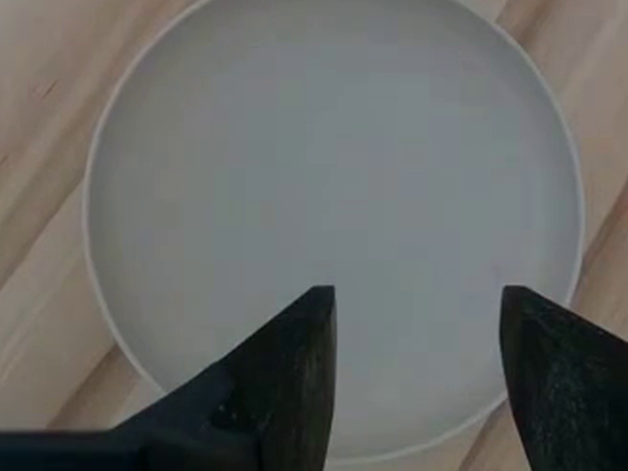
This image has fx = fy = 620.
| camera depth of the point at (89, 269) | 25.3 centimeters. |
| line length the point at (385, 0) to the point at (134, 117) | 11.9 centimeters. |
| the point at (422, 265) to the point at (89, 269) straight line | 13.9 centimeters. |
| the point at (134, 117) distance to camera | 26.8 centimeters. |
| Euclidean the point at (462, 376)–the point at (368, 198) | 9.1 centimeters. |
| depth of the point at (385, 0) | 26.4 centimeters. |
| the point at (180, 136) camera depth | 27.3 centimeters. |
